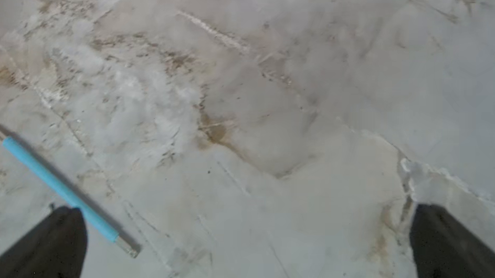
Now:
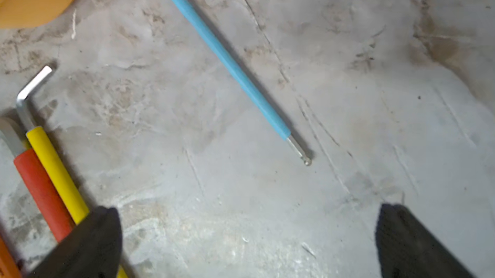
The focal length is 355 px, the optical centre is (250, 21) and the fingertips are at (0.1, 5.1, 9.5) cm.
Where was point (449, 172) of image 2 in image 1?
[237, 221]
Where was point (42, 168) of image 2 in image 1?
out of view
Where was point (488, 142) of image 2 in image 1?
[256, 189]
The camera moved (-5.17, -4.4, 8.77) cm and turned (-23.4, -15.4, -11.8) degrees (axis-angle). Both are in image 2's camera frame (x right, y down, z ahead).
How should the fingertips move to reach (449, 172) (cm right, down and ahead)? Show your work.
Same point in image 1: (237, 221)
Lens distortion: small
With the camera's turn undone = (237, 221) rotated by (23.4, 15.4, 11.8) degrees = (308, 63)
Parallax in x = 308 - 449 = -141 px
Pixels from centre = 308 - 250 = 58 px
Depth = (focal length × move right - pixels from centre × move ahead) / parallax = (355 × (-5.17) - 58 × 8.77) / (-141) = (-1835.35 - 508.66) / (-141) = -2344.01 / (-141) = 16.6 cm
Right of the camera ≈ 9.3 cm
Down from the camera ≈ 6.6 cm
Offset = (right, down, depth) - fingertips = (9.3, 6.6, 16.6) - (0.1, 5.1, 9.5) = (9.2, 1.5, 7.1) cm
Between the fingers? no
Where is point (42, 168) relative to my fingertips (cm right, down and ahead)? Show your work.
Same point in image 1: out of view, so can't triangulate
Depth by eye ≈ 21.9 cm
Right of the camera ≈ -12.9 cm
Down from the camera ≈ 8.5 cm
Offset = (right, down, depth) - fingertips = (-12.9, 8.5, 21.9) - (0.1, 5.1, 9.5) = (-13.0, 3.4, 12.4) cm
Between the fingers? no
